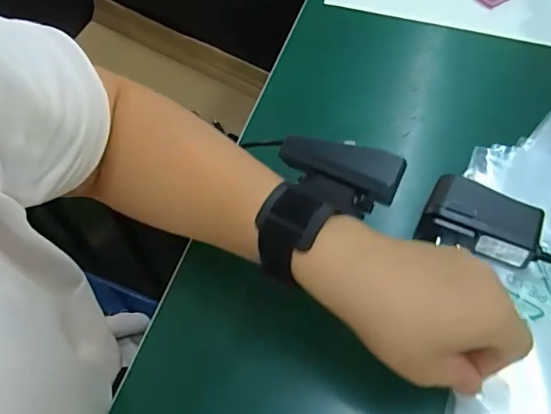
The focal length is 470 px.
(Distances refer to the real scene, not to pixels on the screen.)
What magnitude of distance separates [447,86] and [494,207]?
211 mm

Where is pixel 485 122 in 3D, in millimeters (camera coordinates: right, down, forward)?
(222, -91, 496)

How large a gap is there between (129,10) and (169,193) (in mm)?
627

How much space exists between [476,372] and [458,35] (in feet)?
1.115

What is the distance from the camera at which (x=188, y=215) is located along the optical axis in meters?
0.298

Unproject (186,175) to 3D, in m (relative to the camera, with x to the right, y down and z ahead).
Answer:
(-0.054, -0.020, 0.286)

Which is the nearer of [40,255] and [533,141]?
[40,255]

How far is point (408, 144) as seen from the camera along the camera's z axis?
524 millimetres

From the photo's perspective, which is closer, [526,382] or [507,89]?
[526,382]

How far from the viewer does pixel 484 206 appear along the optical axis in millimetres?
327

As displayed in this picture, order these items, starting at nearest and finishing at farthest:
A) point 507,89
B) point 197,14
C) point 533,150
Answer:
point 533,150 → point 507,89 → point 197,14

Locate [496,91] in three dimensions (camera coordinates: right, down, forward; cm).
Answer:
(22.7, -12.1, 48.0)

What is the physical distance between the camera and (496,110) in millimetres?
488

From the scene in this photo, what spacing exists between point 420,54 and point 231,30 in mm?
396

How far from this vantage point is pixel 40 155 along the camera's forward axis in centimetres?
21.1

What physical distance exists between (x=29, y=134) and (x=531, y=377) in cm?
30.5

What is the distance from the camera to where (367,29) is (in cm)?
47.5

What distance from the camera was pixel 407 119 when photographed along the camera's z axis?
516mm

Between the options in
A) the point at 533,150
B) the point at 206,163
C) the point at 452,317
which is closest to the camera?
the point at 452,317

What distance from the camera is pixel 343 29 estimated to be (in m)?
0.478

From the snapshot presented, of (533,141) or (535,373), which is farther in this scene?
(533,141)

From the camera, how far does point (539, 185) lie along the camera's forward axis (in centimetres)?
36.5

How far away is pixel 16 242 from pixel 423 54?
418mm
